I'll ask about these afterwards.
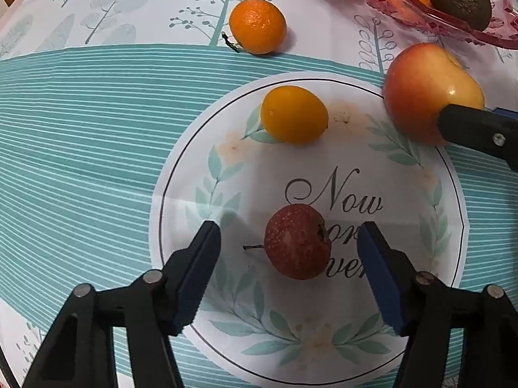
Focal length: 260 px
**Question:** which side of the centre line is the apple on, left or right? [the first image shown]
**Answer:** right

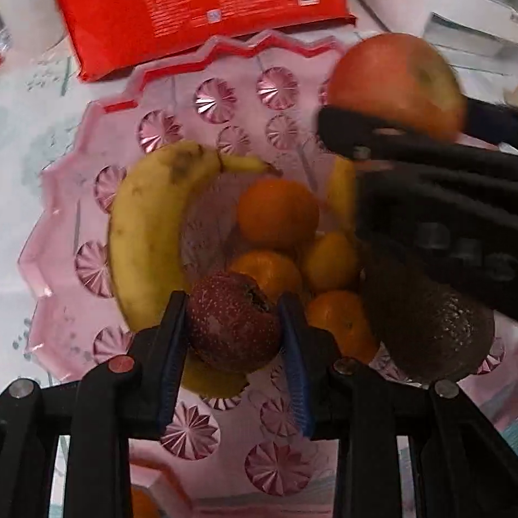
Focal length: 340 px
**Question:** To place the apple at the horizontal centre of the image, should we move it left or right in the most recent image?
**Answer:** left

